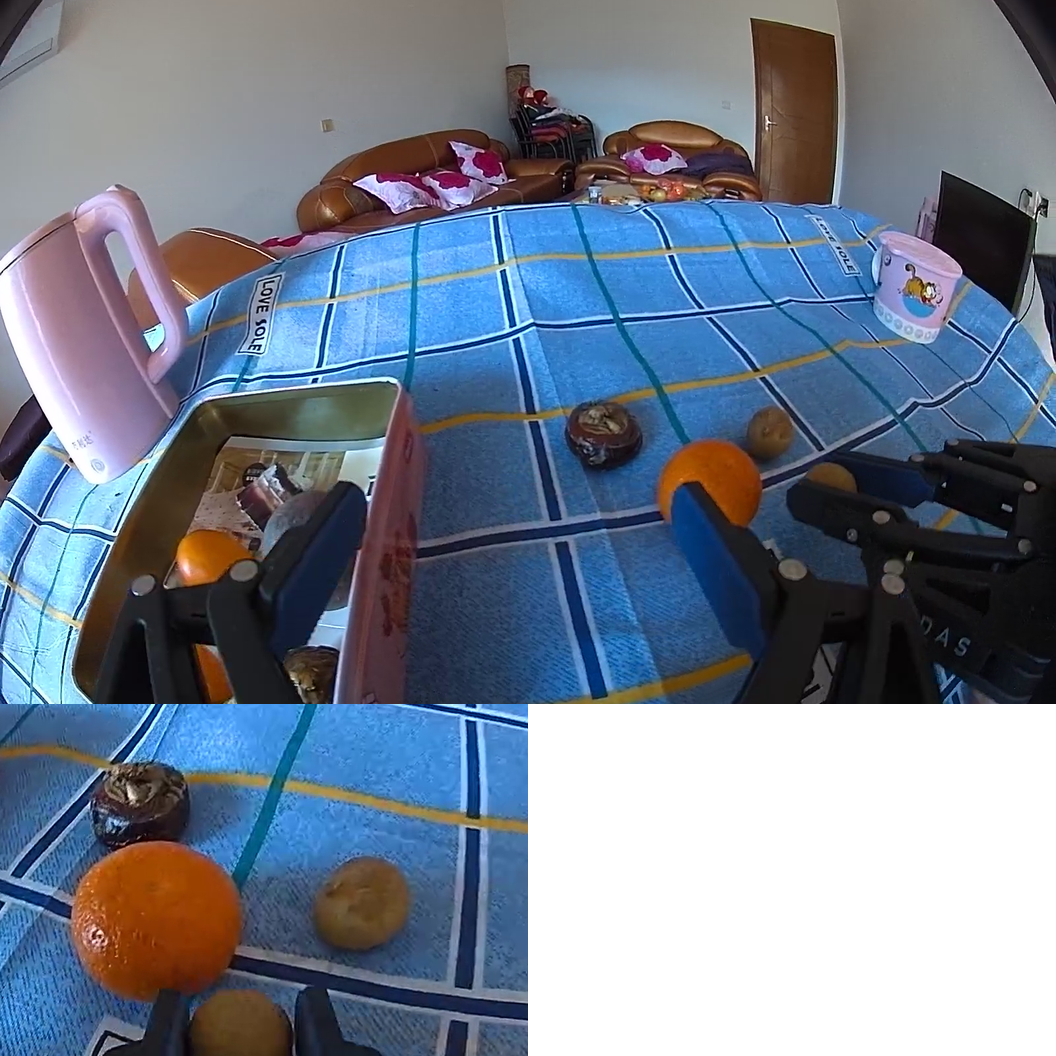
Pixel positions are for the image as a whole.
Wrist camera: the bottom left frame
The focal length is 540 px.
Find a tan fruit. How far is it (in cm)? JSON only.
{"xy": [360, 905], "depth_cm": 14.6}
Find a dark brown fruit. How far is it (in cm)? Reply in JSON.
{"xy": [141, 804], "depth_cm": 18.8}
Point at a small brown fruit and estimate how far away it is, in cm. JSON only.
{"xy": [241, 1046], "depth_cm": 10.7}
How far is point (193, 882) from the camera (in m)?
0.140
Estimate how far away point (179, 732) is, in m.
0.244
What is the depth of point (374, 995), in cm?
14.6
